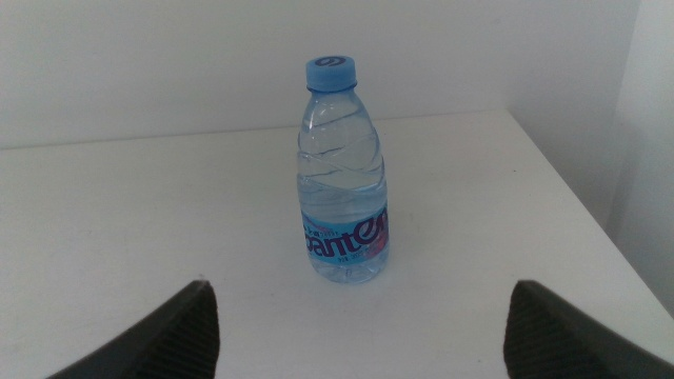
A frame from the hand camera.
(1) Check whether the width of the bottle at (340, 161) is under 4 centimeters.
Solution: Nope
